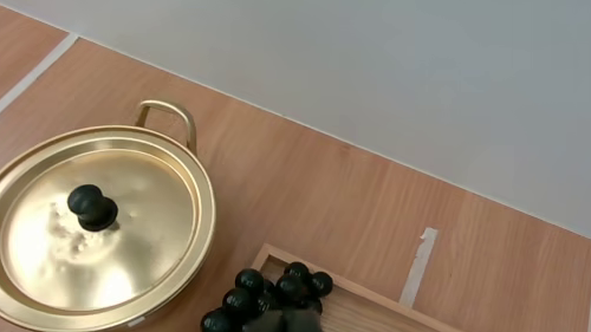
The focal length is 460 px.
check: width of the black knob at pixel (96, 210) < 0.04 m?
yep

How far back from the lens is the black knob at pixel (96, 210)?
0.313 m

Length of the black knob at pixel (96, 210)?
0.033 m

